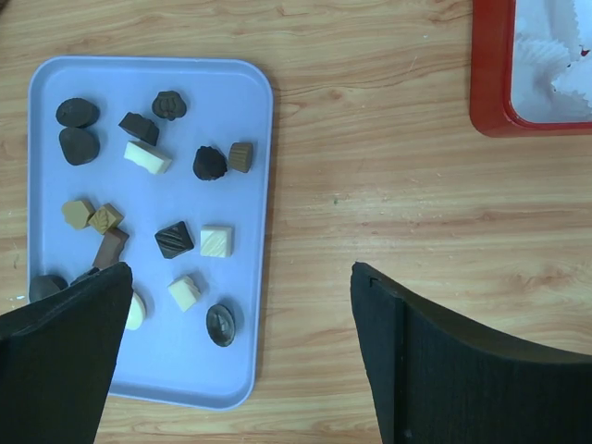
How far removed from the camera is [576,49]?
11.85 inches

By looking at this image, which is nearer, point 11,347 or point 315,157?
point 11,347

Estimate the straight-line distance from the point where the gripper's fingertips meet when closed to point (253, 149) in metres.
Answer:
0.208

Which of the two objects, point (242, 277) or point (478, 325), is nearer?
point (478, 325)

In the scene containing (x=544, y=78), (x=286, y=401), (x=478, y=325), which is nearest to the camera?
(x=478, y=325)

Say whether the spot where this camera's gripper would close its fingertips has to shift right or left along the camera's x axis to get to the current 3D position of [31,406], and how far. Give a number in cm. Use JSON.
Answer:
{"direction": "left", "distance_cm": 3.5}

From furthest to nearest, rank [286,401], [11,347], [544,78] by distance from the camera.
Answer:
[286,401] > [544,78] > [11,347]

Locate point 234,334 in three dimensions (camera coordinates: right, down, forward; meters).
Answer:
(-0.053, 0.097, 0.340)

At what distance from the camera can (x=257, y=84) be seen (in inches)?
13.08

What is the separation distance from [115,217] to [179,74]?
0.138 m

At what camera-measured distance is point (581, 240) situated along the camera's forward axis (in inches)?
13.44

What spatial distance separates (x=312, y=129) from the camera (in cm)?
34.0

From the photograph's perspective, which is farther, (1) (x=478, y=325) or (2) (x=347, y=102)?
(2) (x=347, y=102)

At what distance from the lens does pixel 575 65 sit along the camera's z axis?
0.305m

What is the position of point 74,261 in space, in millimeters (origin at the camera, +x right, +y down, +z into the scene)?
(-209, 37, 356)

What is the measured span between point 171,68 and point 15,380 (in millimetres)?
312

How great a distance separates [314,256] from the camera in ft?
1.152

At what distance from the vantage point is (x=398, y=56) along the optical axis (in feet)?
1.087

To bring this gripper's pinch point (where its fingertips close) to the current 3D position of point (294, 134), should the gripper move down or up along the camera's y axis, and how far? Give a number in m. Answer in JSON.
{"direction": "up", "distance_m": 0.093}

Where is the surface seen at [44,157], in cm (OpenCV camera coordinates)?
(-23.3, -6.0, 34.6)

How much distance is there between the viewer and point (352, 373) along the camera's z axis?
0.361 metres

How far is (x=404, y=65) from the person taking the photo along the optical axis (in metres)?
0.332

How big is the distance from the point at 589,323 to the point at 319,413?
0.237 metres

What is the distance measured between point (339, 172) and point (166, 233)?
15.7 centimetres

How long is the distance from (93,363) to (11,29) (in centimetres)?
37.6

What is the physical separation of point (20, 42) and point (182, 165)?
19.1cm

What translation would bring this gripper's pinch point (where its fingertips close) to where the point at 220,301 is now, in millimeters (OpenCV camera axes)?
(-47, 53, 207)
